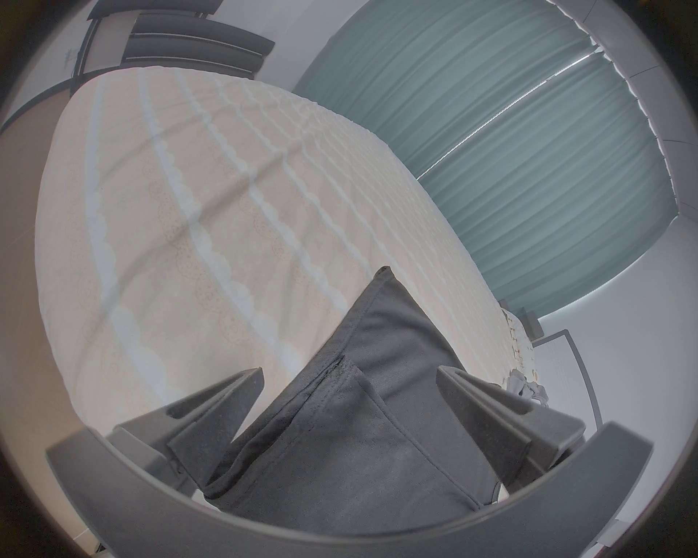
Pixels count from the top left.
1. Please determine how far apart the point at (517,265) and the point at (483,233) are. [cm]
42.8 centimetres.
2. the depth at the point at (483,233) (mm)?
1296 millimetres.
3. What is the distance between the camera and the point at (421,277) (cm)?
35.4 centimetres.
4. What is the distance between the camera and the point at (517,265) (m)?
1.259 metres.
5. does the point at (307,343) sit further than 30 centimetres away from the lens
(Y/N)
N.
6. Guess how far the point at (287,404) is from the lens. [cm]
11.1 centimetres.
